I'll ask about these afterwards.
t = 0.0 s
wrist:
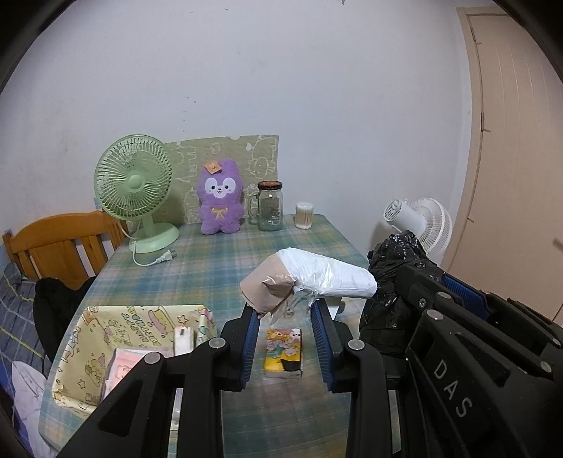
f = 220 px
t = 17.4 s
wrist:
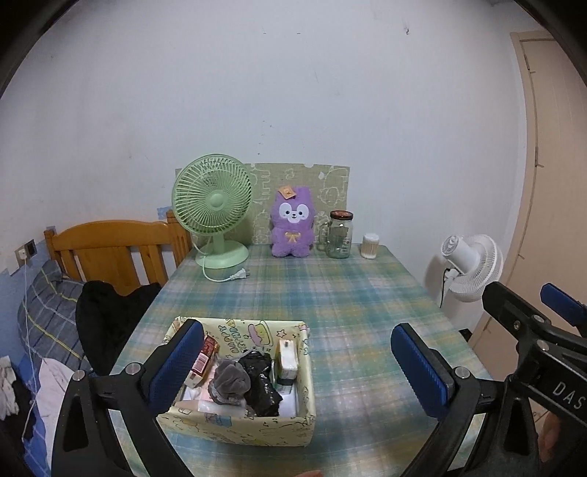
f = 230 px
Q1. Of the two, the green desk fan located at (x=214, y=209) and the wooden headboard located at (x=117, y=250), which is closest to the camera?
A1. The green desk fan is the nearer one.

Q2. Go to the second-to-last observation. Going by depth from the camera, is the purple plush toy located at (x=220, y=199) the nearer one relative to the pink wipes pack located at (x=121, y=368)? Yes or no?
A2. no

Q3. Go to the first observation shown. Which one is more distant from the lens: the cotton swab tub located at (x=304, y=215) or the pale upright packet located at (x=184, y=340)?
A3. The cotton swab tub is the more distant one.

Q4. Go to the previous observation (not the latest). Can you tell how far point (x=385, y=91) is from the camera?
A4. 0.607 metres from the camera.

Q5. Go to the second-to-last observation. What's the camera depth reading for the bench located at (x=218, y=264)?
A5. I'd estimate 0.493 metres.

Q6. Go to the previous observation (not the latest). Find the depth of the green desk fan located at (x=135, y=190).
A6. Depth: 0.408 metres.

